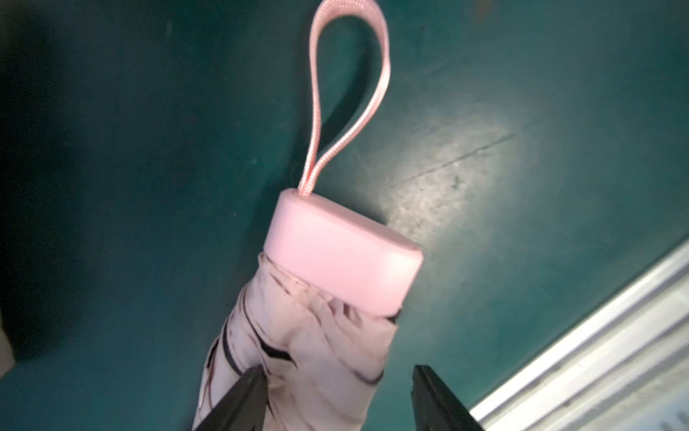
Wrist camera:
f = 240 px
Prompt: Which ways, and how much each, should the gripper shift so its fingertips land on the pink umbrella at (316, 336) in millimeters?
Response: Left by 8 millimeters, up by 18 millimeters, back by 0 millimeters.

